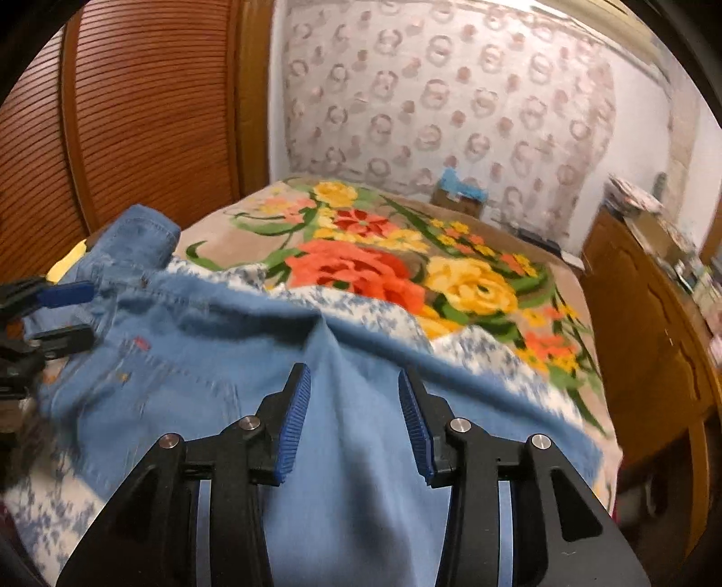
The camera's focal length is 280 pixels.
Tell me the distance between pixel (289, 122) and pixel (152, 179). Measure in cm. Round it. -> 140
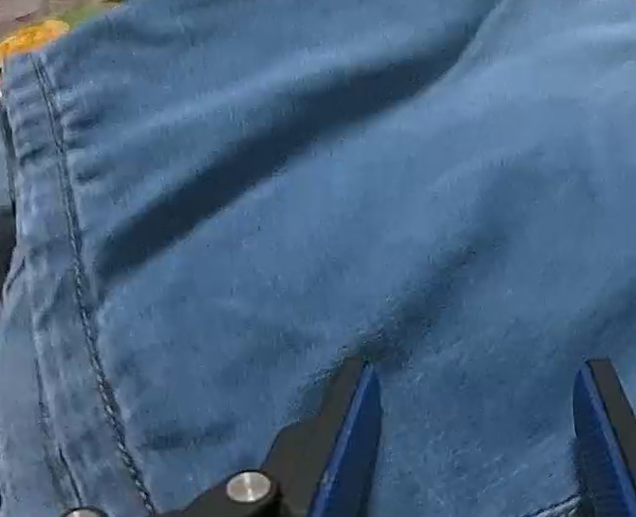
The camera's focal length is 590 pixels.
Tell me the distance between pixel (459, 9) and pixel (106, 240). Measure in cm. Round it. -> 16
